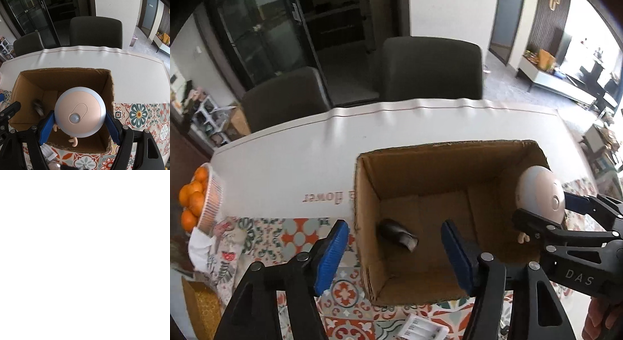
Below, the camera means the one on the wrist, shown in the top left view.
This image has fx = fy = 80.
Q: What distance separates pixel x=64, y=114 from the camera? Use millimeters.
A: 91
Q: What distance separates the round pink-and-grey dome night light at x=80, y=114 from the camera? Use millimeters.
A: 89
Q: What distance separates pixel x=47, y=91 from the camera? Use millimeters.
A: 291
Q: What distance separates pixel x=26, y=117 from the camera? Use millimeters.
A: 187
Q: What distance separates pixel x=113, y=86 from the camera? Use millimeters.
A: 137
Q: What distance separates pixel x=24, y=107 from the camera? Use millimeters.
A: 185
